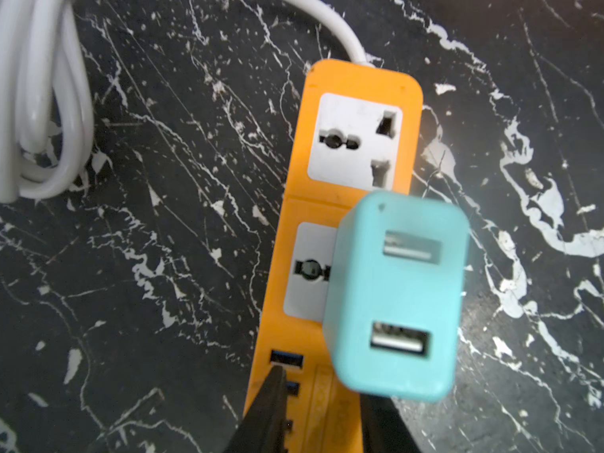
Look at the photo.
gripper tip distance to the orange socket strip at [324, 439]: 0.6 inches
